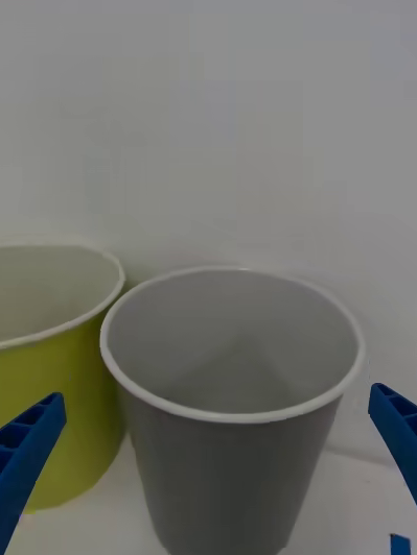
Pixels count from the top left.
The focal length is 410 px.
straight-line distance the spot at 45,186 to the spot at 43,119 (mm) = 69
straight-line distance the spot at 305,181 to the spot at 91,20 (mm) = 235
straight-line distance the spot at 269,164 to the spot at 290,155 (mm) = 20
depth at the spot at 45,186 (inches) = 18
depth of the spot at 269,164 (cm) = 37
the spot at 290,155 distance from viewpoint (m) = 0.36
